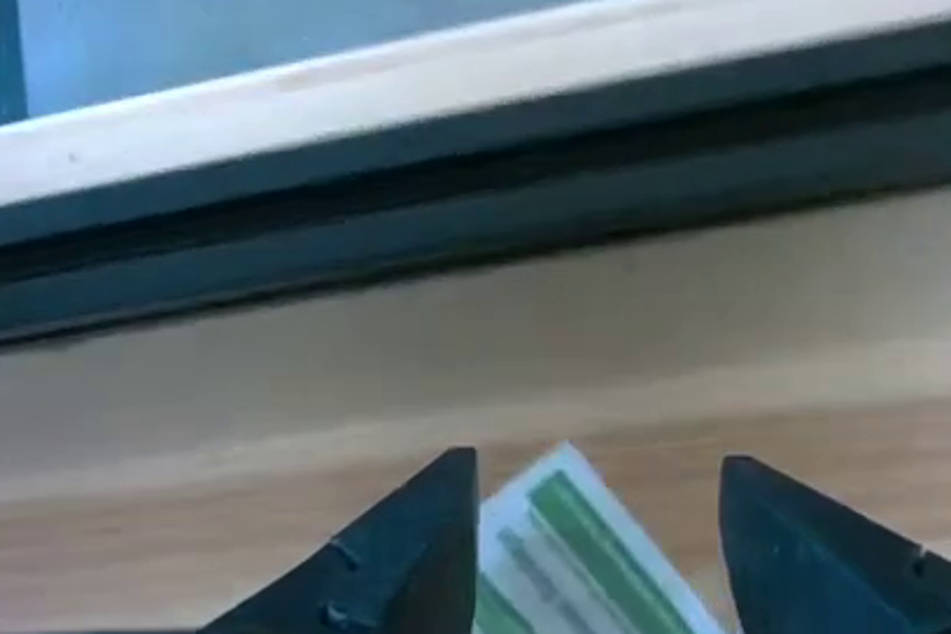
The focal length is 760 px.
end effector line-up move for the black frame rail	1 centimetre to the left and 5 centimetres up
the narrow green-and-white strip depth	12 centimetres
